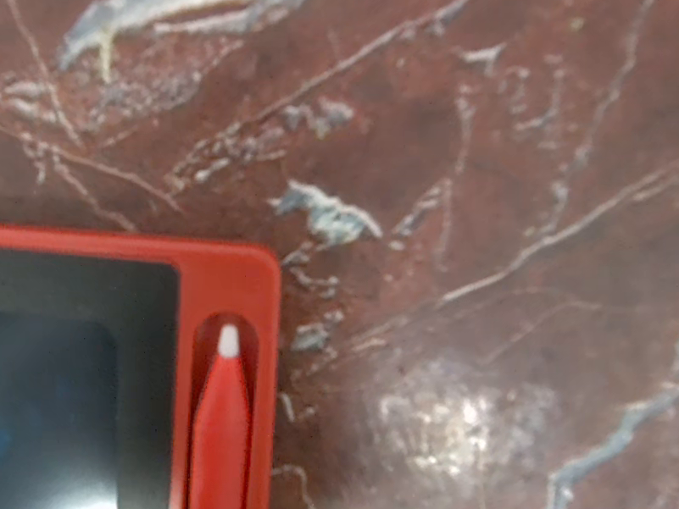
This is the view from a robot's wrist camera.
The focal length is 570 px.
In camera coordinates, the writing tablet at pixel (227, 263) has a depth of 8.4 cm.
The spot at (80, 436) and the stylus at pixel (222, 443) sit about 2.4 cm from each other.
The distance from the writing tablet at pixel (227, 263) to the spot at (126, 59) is 3.1 cm.
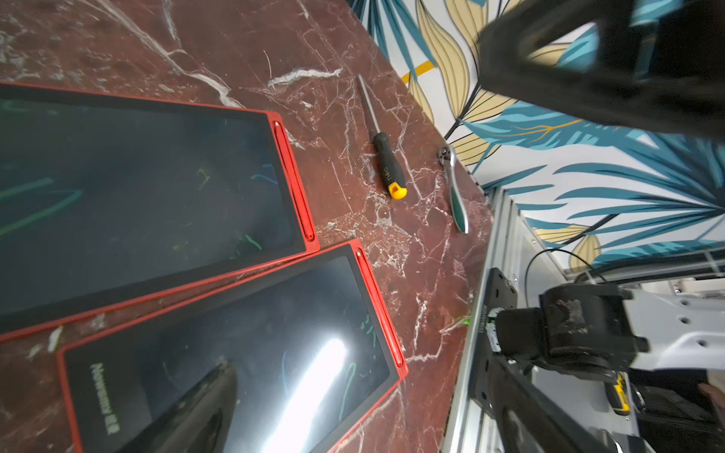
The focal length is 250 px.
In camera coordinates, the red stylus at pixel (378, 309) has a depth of 26.9 cm.
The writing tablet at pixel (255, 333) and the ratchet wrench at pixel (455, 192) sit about 34.4 cm from each other.
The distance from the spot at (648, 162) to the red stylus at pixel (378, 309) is 51.9 cm.
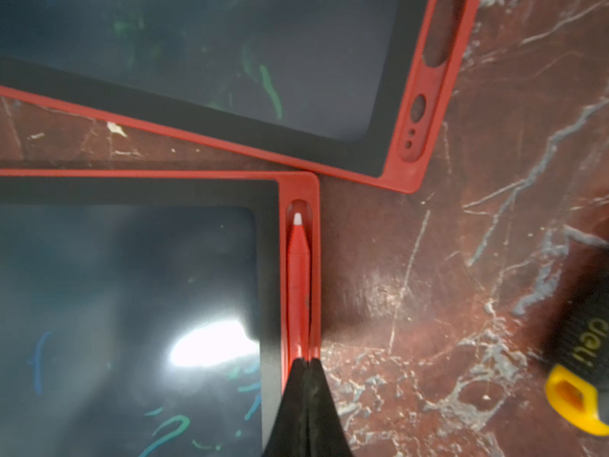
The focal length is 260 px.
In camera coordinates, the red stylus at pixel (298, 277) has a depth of 10.1 cm.
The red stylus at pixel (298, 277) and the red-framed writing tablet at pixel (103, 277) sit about 7.8 cm from each other.
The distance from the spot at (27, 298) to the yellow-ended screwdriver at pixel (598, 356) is 22.0 cm.
